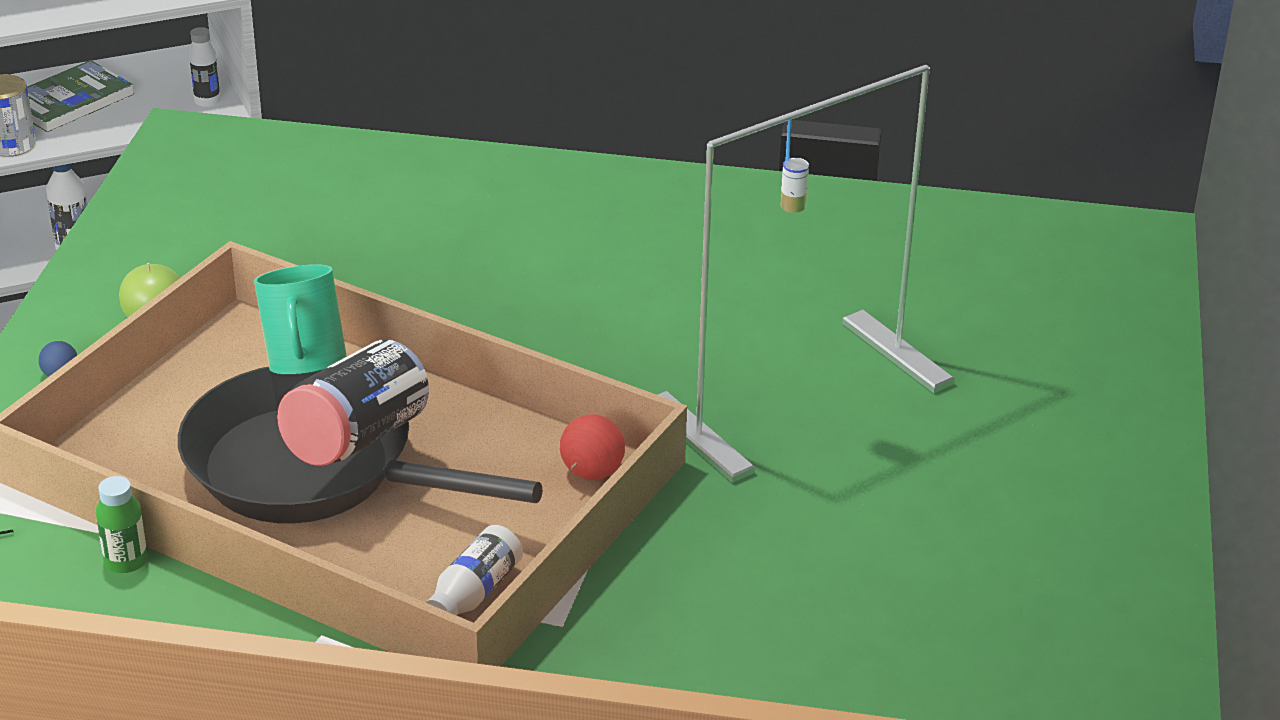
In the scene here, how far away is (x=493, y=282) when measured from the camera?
269.6 centimetres

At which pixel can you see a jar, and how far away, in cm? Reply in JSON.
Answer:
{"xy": [353, 403], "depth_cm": 226.9}

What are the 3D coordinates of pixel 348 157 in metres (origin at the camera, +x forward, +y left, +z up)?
(2.918, 0.372, 0.258)

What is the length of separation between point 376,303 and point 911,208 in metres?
0.598

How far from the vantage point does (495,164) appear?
2910 millimetres

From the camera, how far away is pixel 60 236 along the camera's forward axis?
12.261 ft

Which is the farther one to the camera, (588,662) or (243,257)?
(243,257)

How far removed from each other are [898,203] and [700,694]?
1.309m

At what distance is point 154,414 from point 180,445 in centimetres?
12.9

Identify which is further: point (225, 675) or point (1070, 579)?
point (1070, 579)

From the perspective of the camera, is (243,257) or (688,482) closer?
(688,482)

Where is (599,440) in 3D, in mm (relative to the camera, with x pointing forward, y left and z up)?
(2356, 42, -83)

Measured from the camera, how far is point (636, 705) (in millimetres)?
1640

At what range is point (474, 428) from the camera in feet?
8.088

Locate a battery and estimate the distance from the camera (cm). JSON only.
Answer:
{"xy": [794, 185], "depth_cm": 231.2}

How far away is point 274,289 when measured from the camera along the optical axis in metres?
2.408

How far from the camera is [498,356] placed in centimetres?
247.9

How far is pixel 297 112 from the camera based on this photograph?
181.43 inches

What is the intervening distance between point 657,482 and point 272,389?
1.436ft
